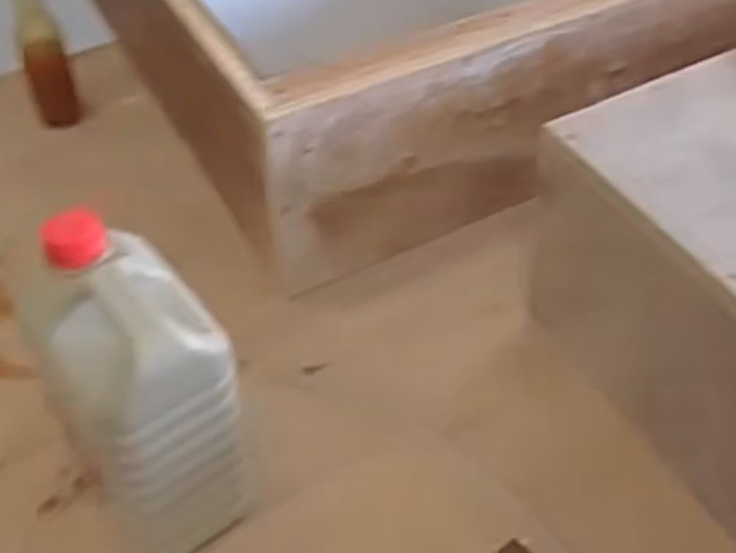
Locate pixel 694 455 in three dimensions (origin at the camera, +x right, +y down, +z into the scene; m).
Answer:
(0.263, 0.142, 0.779)

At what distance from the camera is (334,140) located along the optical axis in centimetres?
89.1

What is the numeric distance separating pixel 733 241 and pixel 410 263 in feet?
1.257

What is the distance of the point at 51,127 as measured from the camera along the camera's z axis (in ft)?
3.894

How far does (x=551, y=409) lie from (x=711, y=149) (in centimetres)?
27.7

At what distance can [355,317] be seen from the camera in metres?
0.972

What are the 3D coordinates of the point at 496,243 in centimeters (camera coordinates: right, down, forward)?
(13.4, -3.6, 99.0)

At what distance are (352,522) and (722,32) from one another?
648 mm

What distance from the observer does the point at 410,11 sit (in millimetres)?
1401

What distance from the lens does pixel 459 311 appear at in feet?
3.158

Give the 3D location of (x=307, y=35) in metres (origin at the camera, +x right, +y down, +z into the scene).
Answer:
(-0.091, -0.368, 1.439)

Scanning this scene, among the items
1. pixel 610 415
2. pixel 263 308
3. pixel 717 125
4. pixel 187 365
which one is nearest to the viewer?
pixel 187 365

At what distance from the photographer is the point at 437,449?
88.9cm

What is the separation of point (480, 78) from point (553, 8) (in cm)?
13.5

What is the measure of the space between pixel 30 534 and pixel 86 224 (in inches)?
10.82

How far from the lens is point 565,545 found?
794 mm

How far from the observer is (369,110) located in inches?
34.89

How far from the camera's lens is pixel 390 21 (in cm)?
141.5

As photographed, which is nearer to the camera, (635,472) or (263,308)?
(635,472)

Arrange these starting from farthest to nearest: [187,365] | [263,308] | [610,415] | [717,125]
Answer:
[263,308] → [610,415] → [717,125] → [187,365]

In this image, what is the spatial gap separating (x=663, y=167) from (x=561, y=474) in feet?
0.914

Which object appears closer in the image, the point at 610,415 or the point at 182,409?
the point at 182,409
